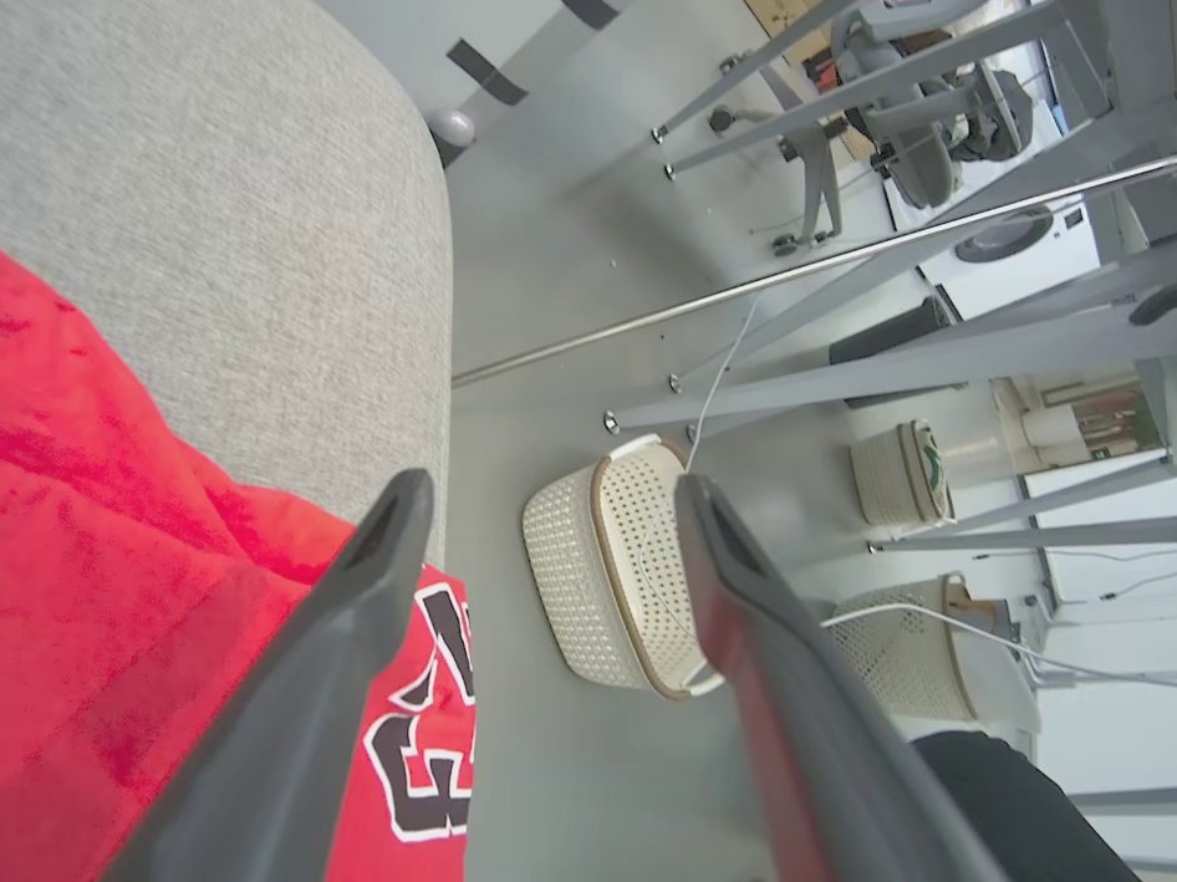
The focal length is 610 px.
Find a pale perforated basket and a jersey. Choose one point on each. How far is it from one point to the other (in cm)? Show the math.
Pale perforated basket: at (606, 585), depth ~ 78.2 cm
Jersey: at (8, 546), depth ~ 12.5 cm
Difference in the image plane ~ 27.3 cm
Depth difference = 78.2 - 12.5 = 65.7 cm
Distance = sqrt(difference in the image plane**2 + depth difference**2) = sqrt(27.3**2 + 65.7**2) = 71.1 cm
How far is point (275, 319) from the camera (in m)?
0.22
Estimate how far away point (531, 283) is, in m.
0.99
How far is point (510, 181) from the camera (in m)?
1.03
